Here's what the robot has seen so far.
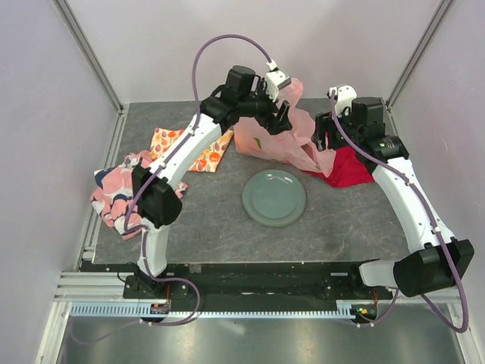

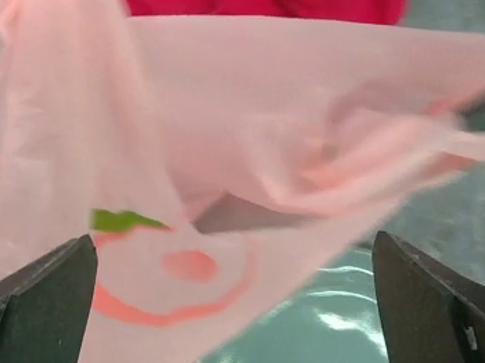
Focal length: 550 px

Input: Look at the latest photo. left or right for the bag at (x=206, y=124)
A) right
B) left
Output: B
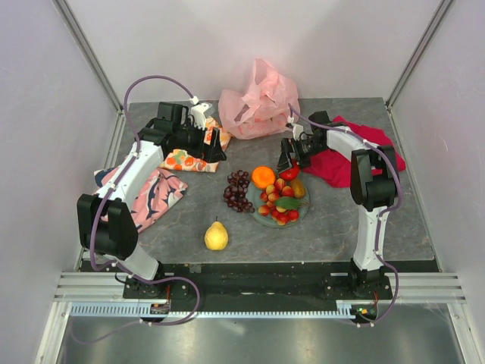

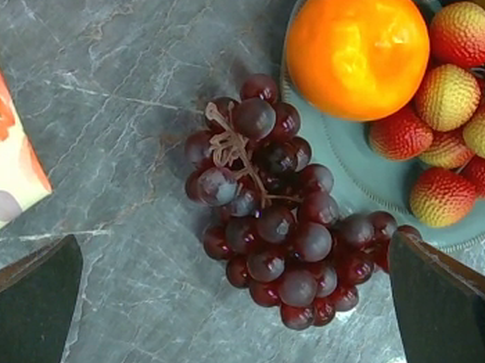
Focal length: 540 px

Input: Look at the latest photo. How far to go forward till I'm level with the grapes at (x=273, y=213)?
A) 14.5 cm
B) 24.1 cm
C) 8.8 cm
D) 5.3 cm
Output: C
